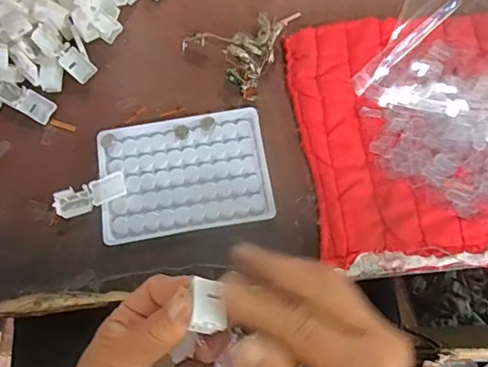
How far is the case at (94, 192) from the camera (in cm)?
37.1
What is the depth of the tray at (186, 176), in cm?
37.7
